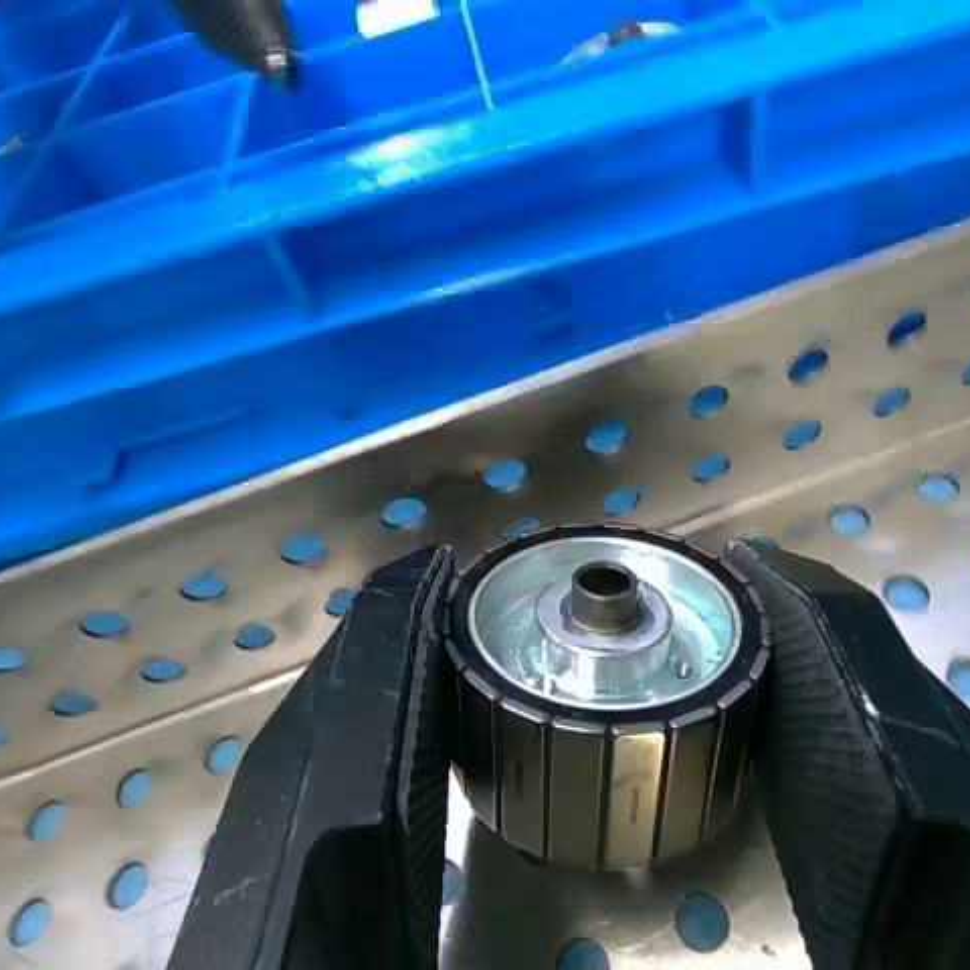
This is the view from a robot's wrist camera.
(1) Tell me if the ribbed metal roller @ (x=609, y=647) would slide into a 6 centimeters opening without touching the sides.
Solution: yes
